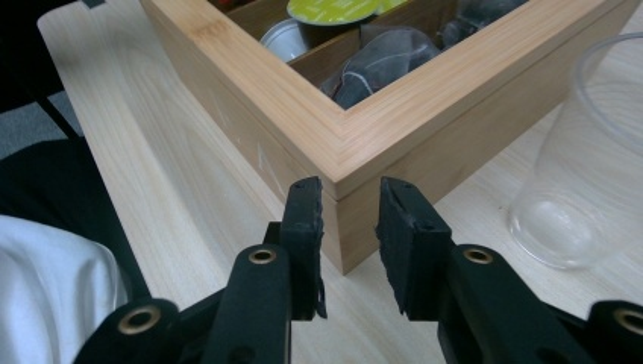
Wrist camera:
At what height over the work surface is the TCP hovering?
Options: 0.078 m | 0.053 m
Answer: 0.078 m
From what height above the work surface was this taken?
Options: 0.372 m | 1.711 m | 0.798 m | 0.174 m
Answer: 0.174 m
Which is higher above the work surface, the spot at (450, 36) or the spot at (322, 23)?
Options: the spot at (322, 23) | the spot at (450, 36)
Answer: the spot at (322, 23)
